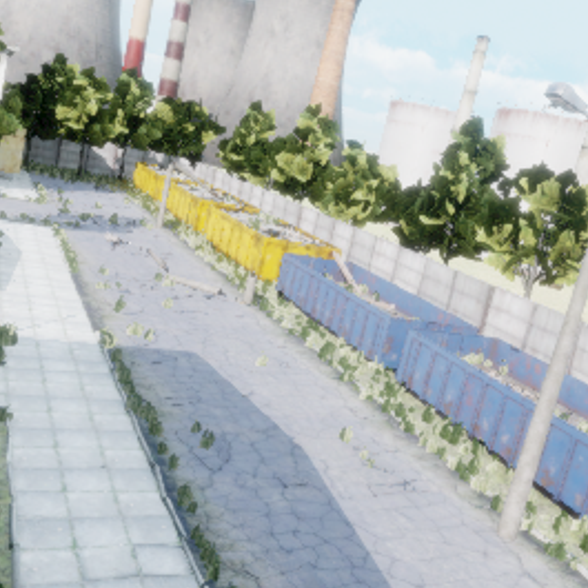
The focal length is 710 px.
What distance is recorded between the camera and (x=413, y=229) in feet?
151

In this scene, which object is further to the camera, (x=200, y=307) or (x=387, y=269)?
(x=387, y=269)

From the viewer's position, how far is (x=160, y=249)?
4387cm

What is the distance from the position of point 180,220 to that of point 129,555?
148 feet

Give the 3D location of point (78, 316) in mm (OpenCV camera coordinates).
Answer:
(-8038, 839, 26991)

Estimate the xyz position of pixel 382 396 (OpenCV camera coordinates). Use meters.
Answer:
(3.23, 3.67, 25.41)

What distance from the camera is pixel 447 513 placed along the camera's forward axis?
17.6 meters

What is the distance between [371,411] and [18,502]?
12500 millimetres

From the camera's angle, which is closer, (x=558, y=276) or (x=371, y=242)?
(x=558, y=276)

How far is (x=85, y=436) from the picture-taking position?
1757 cm

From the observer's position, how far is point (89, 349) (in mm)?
23686

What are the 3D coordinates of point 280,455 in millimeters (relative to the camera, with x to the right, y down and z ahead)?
(-323, 4295, 18830)

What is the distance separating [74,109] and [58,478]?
194 feet

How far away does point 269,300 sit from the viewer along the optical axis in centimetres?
3529

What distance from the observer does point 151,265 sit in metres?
38.8

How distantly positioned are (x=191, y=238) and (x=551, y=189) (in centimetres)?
2471

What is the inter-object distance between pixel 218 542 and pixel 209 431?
17.3ft

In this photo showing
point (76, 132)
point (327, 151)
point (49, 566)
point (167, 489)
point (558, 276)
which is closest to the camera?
point (49, 566)

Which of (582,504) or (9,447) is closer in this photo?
(9,447)

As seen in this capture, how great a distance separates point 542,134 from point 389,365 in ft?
183

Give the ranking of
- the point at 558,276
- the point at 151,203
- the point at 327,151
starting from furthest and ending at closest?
1. the point at 151,203
2. the point at 327,151
3. the point at 558,276

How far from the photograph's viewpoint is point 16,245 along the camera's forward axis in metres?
36.3

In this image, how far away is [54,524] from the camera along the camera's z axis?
45.0 ft
